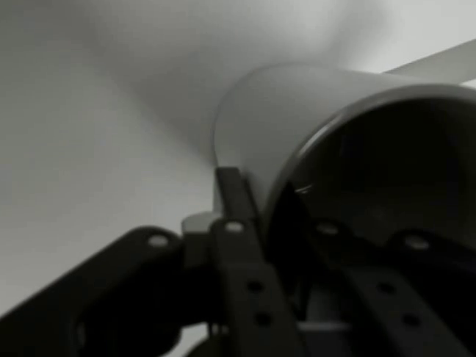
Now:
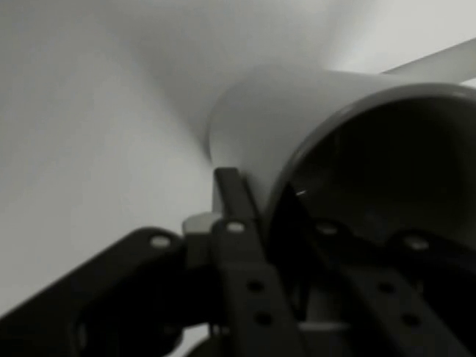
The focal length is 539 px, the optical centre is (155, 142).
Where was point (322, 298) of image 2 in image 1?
on the gripper
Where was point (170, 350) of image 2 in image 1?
on the gripper
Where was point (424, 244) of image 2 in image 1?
on the gripper
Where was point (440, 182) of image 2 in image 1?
moved
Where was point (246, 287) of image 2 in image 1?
on the gripper
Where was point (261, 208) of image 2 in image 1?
on the gripper
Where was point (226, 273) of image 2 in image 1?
on the gripper
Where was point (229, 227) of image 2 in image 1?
on the gripper
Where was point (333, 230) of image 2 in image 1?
on the gripper
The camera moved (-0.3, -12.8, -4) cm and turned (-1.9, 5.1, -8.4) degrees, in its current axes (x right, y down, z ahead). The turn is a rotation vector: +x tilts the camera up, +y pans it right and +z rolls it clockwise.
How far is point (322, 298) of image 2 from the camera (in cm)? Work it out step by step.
Match in image 1: it moves with the camera, so can't triangulate
Estimated depth ≈ 11.5 cm
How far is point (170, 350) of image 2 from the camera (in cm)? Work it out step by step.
Match in image 1: it moves with the camera, so can't triangulate
Estimated depth ≈ 12.3 cm
